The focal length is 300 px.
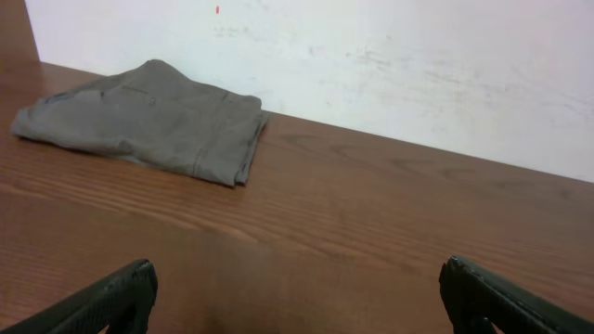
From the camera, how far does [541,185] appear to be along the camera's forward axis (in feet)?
1.887

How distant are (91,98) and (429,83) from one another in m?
0.531

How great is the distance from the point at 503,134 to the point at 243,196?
525mm

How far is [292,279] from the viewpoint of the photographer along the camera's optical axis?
287 millimetres

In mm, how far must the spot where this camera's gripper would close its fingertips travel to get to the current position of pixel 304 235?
248

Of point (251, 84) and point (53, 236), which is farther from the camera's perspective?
point (251, 84)

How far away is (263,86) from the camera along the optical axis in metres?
0.569

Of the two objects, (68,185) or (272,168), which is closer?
(68,185)

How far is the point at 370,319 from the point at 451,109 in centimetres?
44.7

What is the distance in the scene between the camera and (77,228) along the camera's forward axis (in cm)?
28.4

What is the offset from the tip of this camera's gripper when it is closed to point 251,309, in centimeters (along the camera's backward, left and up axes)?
(-15.8, 3.9, -8.6)

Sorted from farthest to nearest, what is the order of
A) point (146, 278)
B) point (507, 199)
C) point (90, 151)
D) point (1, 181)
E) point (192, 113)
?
point (507, 199), point (192, 113), point (90, 151), point (1, 181), point (146, 278)

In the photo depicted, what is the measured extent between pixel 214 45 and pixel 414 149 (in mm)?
421

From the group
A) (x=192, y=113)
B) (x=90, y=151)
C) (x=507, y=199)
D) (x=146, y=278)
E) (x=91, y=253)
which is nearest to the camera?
(x=146, y=278)

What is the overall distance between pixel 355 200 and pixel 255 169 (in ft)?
0.478

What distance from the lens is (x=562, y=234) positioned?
44.8cm

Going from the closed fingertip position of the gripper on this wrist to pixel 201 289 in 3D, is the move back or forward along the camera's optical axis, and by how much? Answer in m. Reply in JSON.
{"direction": "forward", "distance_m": 0.164}

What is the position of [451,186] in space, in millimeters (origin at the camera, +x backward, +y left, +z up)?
(-496, -252, -32)

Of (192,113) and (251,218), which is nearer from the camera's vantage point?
(251,218)

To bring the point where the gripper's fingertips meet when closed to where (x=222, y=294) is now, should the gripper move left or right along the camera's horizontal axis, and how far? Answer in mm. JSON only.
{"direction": "left", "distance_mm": 66}

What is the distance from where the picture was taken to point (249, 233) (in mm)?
323

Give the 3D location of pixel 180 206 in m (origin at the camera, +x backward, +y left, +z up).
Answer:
(-0.336, 0.133, -0.043)

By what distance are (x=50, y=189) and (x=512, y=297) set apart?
40.1 cm

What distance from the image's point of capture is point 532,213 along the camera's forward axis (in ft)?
1.572

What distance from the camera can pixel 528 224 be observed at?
45.1 centimetres

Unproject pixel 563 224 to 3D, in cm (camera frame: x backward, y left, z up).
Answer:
(-47.1, -41.8, -8.9)

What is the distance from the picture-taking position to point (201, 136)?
40.1cm
